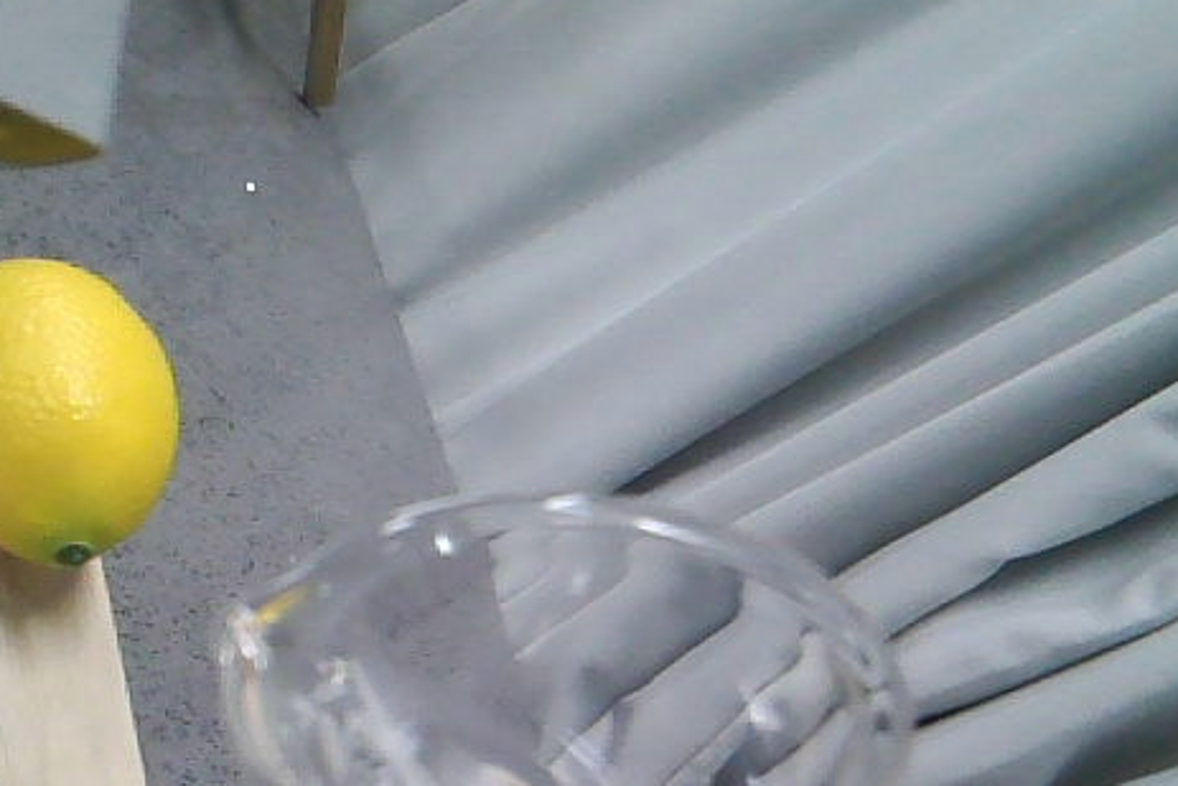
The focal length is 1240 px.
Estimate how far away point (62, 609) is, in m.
0.35
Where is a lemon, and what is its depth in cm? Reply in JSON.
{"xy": [39, 380], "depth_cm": 30.2}
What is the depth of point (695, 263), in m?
0.70
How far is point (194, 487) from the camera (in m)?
0.48
